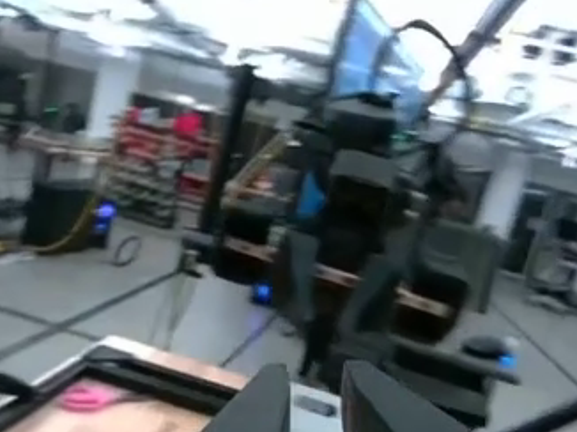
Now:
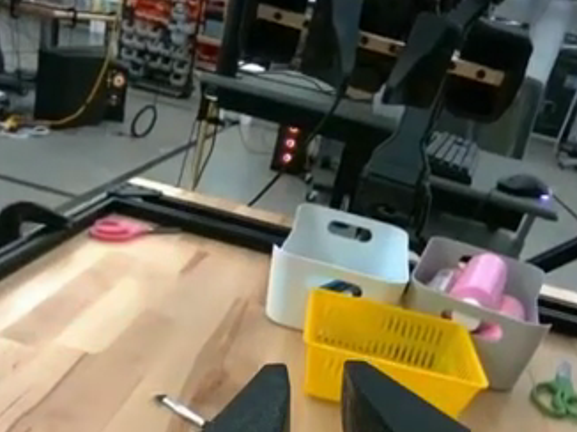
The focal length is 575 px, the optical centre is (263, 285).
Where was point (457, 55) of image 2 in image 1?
[403, 289]
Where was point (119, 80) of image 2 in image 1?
[106, 211]
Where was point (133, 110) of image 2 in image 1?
[118, 239]
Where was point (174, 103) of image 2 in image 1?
[158, 232]
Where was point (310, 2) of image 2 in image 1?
[272, 241]
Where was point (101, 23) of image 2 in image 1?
[93, 158]
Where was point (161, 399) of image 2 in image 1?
out of view
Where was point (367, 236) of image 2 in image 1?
[332, 410]
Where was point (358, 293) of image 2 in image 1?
out of view
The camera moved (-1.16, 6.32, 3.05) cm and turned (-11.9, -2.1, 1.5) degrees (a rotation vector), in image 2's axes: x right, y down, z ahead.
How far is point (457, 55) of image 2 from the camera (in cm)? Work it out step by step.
Match in image 1: (403, 289)
Lens distortion: small
Without the rotation = (403, 289) rotated by (11.9, 2.1, -1.5) degrees = (427, 163)
Shift in y = 163 − 55 = 108 px
Pixels from centre = 163 − 285 = -122 px
Depth = (focal length × move down − pixels from centre × move ahead) / shift = (575 × 6.32 − (-122) × 3.05) / 108 = (3634 − (-372.1)) / 108 = 4006.1 / 108 = 37.1 cm
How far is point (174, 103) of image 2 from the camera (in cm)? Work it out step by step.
Match in image 1: (158, 232)
Lens distortion: small
Without the rotation = (158, 232) rotated by (11.9, 2.1, -1.5) degrees = (173, 111)
Shift in y = 111 − 103 = 8 px, too small to triangulate
Estimated depth ≈ 524.5 cm
